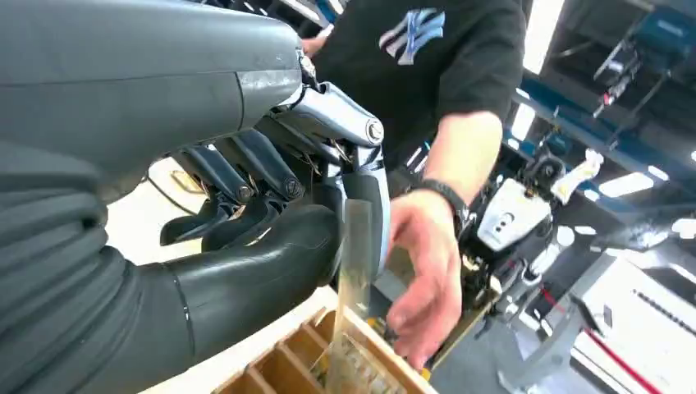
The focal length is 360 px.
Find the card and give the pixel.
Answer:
(354, 258)

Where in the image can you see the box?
(327, 364)

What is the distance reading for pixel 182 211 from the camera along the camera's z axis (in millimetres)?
533
